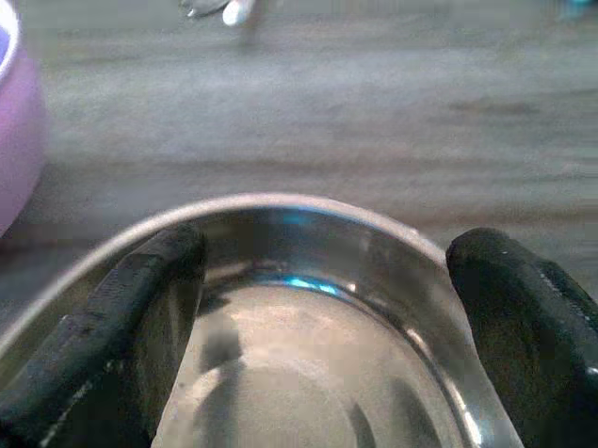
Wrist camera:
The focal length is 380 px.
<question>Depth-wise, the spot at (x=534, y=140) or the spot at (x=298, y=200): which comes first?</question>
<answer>The spot at (x=298, y=200)</answer>
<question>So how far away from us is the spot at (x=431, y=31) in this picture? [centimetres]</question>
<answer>22.3 cm</answer>
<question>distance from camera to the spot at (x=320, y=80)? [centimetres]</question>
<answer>19.1 cm</answer>
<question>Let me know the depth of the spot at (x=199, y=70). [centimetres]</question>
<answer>19.4 cm</answer>
